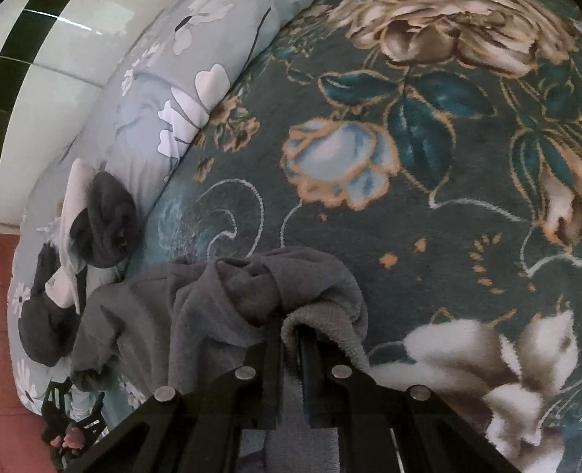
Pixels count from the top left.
1. depth of the dark teal floral blanket @ column 433, row 228
Answer in inches.
I'd estimate 4.7 inches.
2. Along the viewing direction, how far away is the grey garment @ column 220, row 303? Answer in inches.
Depth: 4.8 inches.
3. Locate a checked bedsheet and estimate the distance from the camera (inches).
There isn't a checked bedsheet in this view.
